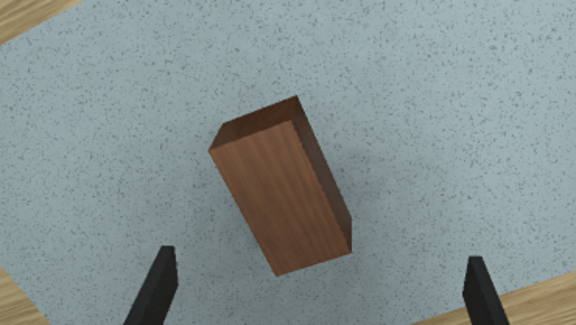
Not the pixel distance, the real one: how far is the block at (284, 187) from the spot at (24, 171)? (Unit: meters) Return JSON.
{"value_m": 0.151}
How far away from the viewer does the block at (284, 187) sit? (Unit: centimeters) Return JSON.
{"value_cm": 26.1}
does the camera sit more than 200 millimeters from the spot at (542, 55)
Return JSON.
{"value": true}
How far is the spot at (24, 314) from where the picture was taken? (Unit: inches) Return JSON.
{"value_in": 14.1}
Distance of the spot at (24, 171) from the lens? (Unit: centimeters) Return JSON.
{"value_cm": 31.2}
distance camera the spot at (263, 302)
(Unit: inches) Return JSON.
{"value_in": 13.3}
